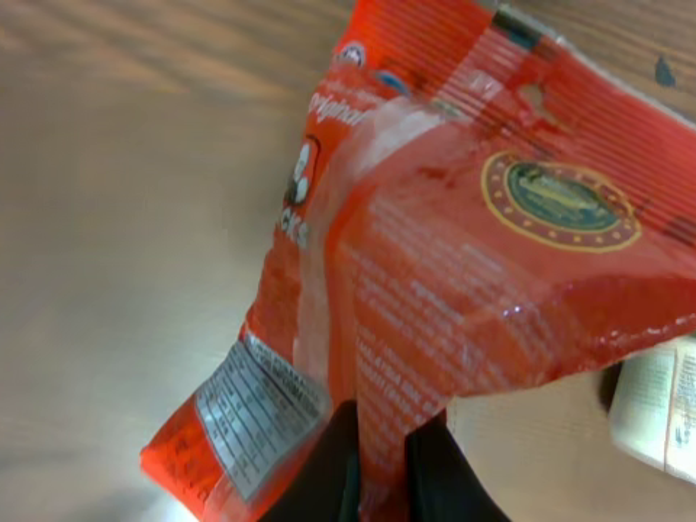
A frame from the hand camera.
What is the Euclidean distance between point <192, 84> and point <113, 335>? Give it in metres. 0.126
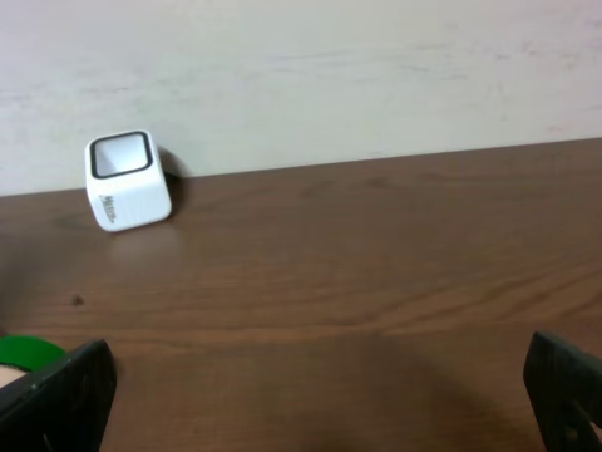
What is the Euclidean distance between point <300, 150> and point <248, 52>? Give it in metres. 0.148
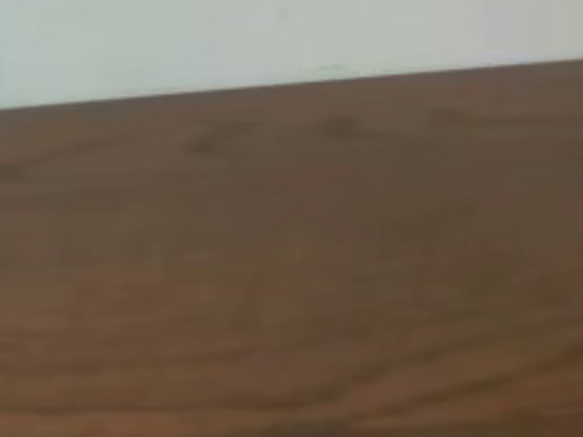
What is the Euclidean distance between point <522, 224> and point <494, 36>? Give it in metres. 0.220
